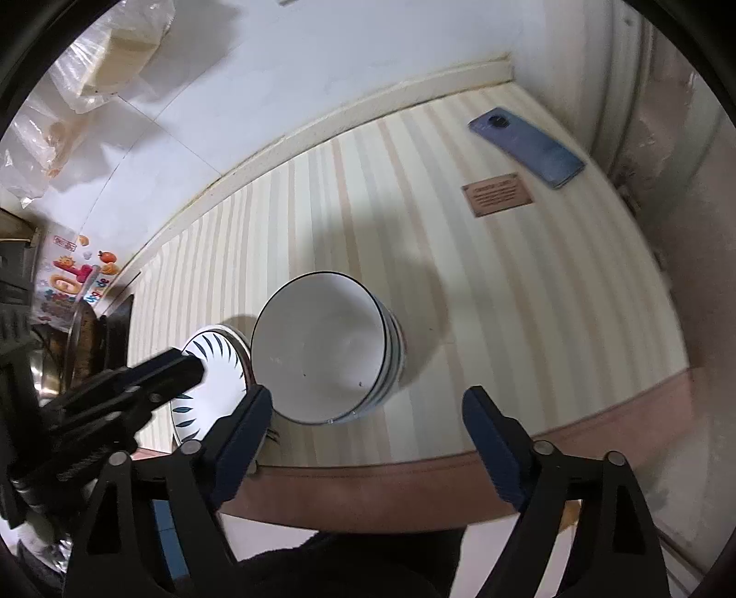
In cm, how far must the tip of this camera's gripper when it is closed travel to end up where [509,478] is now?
7.8

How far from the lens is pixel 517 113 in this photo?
28.8cm

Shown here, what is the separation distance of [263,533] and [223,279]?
3.727 ft

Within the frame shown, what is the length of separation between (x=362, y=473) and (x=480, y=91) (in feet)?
1.808

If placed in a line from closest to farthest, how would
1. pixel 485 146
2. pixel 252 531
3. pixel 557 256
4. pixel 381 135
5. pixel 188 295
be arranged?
pixel 557 256
pixel 485 146
pixel 381 135
pixel 188 295
pixel 252 531

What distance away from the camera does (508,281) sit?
0.818 ft

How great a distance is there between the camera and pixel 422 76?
31.9 cm

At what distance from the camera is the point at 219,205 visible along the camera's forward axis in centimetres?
48.3

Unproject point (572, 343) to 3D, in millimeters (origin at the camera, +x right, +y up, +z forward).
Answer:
(193, -29, 211)

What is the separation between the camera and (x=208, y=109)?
30.2 centimetres

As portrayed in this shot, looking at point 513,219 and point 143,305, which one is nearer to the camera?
point 513,219

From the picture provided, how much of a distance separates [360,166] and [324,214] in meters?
0.087

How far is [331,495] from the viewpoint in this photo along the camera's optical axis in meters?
0.260

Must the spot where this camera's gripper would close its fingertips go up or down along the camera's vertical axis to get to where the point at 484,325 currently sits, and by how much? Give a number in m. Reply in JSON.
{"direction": "up", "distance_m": 0.024}

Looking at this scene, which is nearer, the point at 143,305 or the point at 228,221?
the point at 228,221

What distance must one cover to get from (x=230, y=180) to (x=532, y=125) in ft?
1.658

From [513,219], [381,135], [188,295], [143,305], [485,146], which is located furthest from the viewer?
[143,305]

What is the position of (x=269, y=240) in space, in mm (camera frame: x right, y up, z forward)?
(-140, 105, 388)

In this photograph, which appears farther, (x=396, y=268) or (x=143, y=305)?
(x=143, y=305)

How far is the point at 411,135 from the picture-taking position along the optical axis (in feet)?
1.123

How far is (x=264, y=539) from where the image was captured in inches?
34.59

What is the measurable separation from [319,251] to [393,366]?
0.191 meters

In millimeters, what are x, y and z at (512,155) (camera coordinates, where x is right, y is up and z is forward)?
(180, 192, 275)

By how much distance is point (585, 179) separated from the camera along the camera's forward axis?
0.233 metres

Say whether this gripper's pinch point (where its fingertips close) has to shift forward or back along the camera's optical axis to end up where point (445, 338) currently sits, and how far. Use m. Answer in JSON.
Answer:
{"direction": "forward", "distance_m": 0.132}

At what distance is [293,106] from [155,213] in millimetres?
377

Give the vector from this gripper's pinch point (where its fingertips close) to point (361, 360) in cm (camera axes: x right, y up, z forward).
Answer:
(-0.5, -1.2, 15.3)
